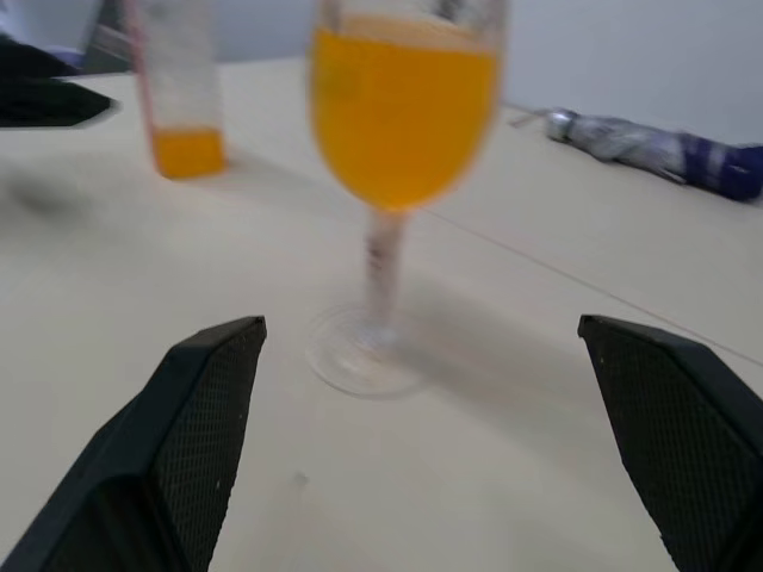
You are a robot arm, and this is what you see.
1. Give me the width of the drink at [184, 151], please.
3.8 cm
2. How much does the drink at [184, 151] measure along its longest side?
5.5 cm
3. Which one's further back, the stem at [388, 225] or the drink at [184, 151]?
the drink
4. Distance, the drink at [184, 151] to the stem at [388, 225]?
26.6 cm
